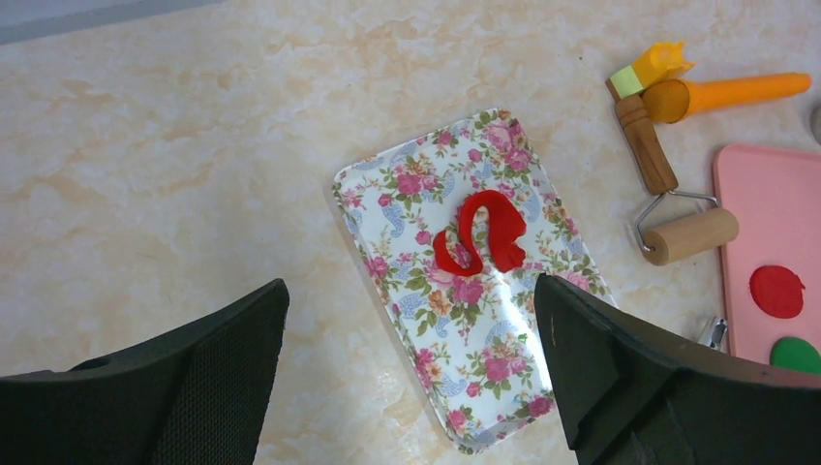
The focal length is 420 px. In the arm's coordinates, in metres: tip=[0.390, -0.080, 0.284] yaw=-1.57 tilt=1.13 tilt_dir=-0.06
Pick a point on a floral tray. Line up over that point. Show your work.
Floral tray: pixel (463, 319)
Where the gripper would land: (381, 323)
Error right in the image ≈ 0.080 m
Error up in the image ≈ 0.004 m
Image right, in the arm's axes = (cos(yaw), sin(yaw)) = (cos(-1.57), sin(-1.57)) = (0.001, -1.000)
Image up, in the arm's axes = (-sin(yaw), cos(yaw)) = (1.000, 0.001)
Move = error right · image right + error up · image up = 0.080 · (0.001, -1.000) + 0.004 · (1.000, 0.001) = (0.004, -0.080) m
New position = tip + move = (0.390, -0.080) + (0.004, -0.080) = (0.394, -0.160) m
Distance to move = √(0.004² + (-0.080)²) = 0.080 m
Lined up before moving (within 0.02 m)? 0.080 ≥ 0.02, so no
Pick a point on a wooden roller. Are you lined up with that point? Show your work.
Wooden roller: pixel (702, 232)
Where the gripper would land: (381, 323)
Error right in the image ≈ 0.329 m
Error up in the image ≈ 0.091 m
Image right, in the arm's axes = (cos(yaw), sin(yaw)) = (cos(-1.57), sin(-1.57)) = (0.001, -1.000)
Image up, in the arm's axes = (-sin(yaw), cos(yaw)) = (1.000, 0.001)
Move = error right · image right + error up · image up = 0.329 · (0.001, -1.000) + 0.091 · (1.000, 0.001) = (0.091, -0.329) m
New position = tip + move = (0.390, -0.080) + (0.091, -0.329) = (0.481, -0.409) m
Distance to move = √(0.091² + (-0.329)²) = 0.341 m
Lined up (within 0.02 m)? 0.341 ≥ 0.02, so no
